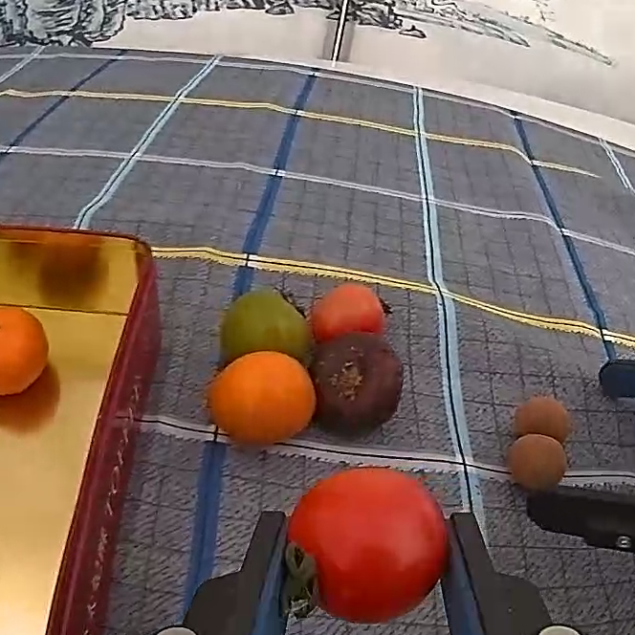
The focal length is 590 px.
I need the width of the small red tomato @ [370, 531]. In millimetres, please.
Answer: 27 millimetres
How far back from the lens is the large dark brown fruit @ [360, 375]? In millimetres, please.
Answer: 238 millimetres
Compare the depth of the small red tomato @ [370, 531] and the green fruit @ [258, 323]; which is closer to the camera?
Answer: the small red tomato
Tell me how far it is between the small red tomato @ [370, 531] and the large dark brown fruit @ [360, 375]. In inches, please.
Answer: 5.3 inches
